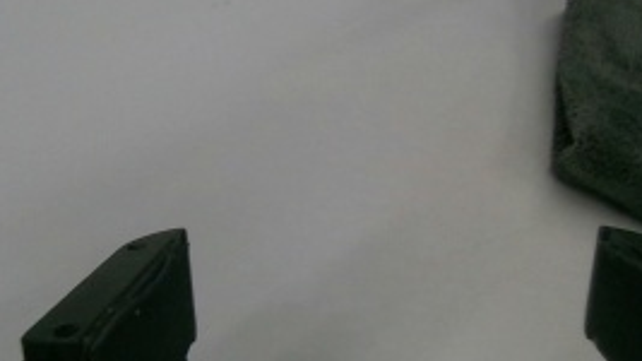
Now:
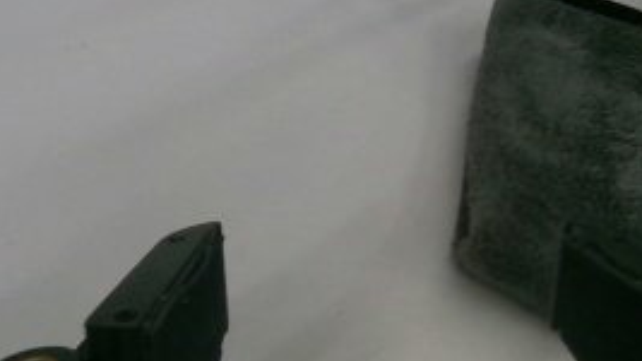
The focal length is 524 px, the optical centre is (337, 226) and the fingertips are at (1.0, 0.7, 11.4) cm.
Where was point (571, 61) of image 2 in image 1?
out of view
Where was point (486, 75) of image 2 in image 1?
[572, 23]
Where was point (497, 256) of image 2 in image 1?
[599, 154]
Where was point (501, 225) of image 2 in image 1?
[602, 129]
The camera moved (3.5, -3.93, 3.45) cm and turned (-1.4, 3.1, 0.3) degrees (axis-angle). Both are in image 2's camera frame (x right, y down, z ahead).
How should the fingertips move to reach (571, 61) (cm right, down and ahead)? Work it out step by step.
Match in image 1: out of view, so can't triangulate
Estimated depth ≈ 21.6 cm
Right of the camera = (x - centre x) * depth / focal length = (571 - 337) * 21.6 / 524 = 9.6 cm
Down from the camera = (y - centre y) * depth / focal length = (61 - 226) * 21.6 / 524 = -6.8 cm
From the fingertips = (right, down, depth) - fingertips = (9.6, -6.8, 21.6) - (1.0, 0.7, 11.4) = (8.6, -7.5, 10.2) cm
Between the fingers? no
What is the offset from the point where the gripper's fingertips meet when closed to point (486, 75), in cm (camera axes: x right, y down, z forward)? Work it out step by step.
Match in image 1: (572, 23)
Lens distortion: small
Without the rotation = (572, 23) rotated by (1.4, -3.1, -0.3) degrees = (540, 12)
Parallax in y = 12 - 75 = -63 px
Pixels from centre = 12 - 226 = -214 px
Depth = (focal length * move down - pixels from centre * move ahead) / parallax = (524 * (-3.93) - (-214) * 3.45) / (-63) = (-2059.32 - (-738.3)) / (-63) = -1321.02 / (-63) = 21.0 cm
Right of the camera = (x - centre x) * depth / focal length = (486 - 337) * 21.0 / 524 = 6.0 cm
Down from the camera = (y - centre y) * depth / focal length = (75 - 226) * 21.0 / 524 = -6.1 cm
From the fingertips = (right, down, depth) - fingertips = (6.0, -6.1, 21.0) - (1.0, 0.7, 11.4) = (5.0, -6.8, 9.6) cm
Between the fingers? no
